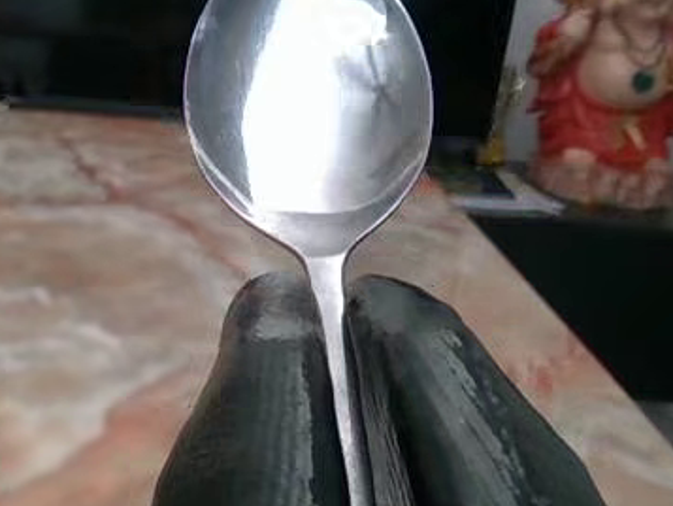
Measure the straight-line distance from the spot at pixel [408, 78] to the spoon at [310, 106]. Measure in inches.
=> It comes to 0.7in.
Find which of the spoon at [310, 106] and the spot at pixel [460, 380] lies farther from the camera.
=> That's the spoon at [310, 106].
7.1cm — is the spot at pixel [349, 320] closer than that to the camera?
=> no
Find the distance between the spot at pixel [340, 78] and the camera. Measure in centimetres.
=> I'd say 12.5cm.
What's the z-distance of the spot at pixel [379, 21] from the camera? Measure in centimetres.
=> 12.9cm or so.
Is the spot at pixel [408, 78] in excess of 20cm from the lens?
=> no
